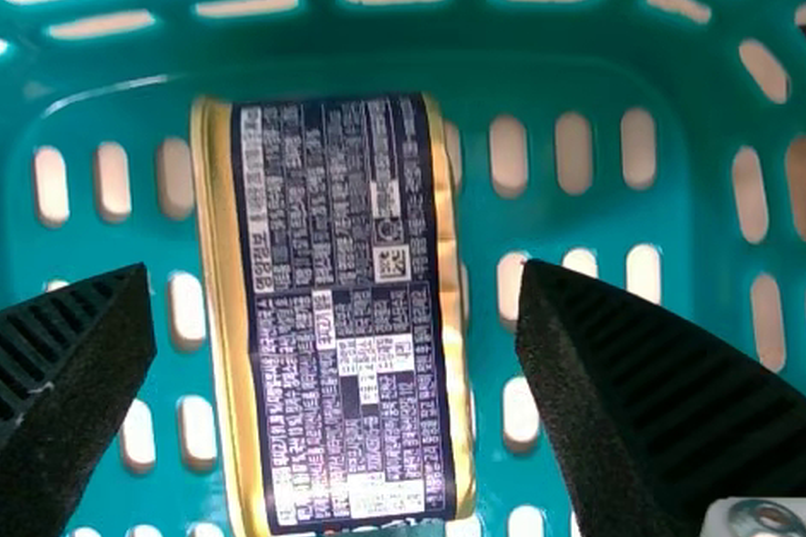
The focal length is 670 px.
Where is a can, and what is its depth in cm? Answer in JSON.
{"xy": [343, 329], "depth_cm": 14.1}
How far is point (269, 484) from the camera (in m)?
0.144
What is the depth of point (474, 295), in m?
0.189
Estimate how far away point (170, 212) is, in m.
0.191
